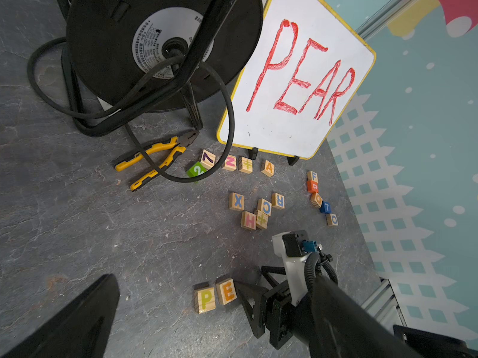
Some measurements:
Q: For alignment with the cube at <268, 167>, is a rightward move of the end effector required?
A: No
B: Yes
A: B
